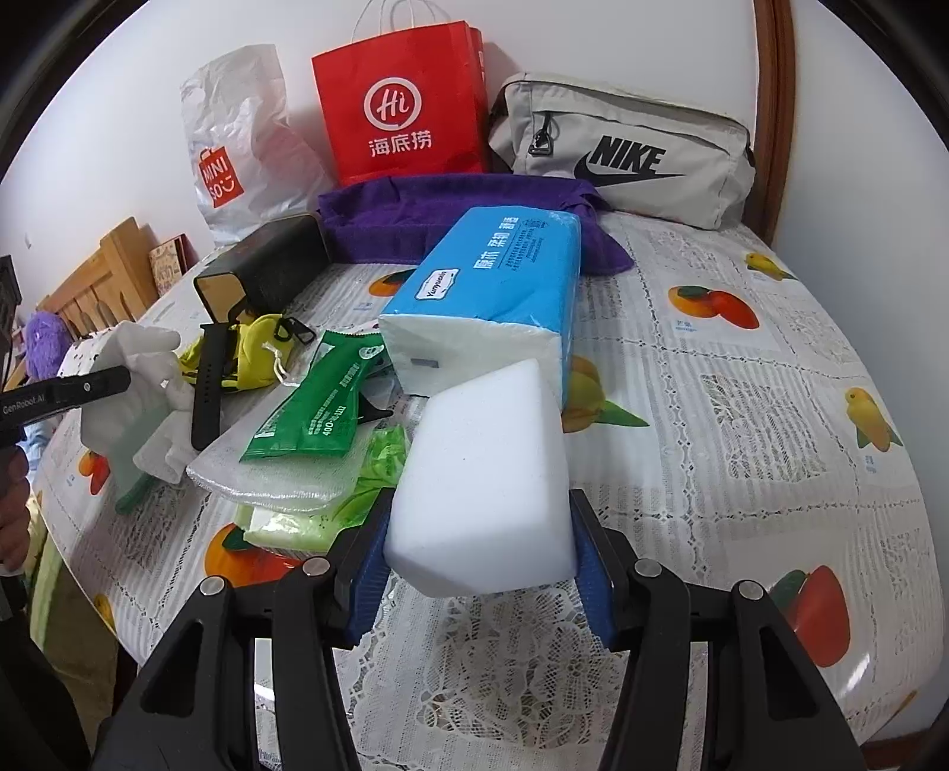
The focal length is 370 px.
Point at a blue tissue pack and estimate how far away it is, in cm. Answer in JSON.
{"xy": [489, 300], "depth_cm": 16.0}
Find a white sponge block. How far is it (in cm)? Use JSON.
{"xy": [479, 520], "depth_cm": 8.9}
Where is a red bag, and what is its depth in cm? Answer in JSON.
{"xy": [403, 100], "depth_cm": 36.6}
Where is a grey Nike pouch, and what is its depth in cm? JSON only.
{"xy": [653, 156], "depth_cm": 33.5}
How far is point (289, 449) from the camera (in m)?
0.136
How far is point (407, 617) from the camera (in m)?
0.122
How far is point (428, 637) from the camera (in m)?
0.115
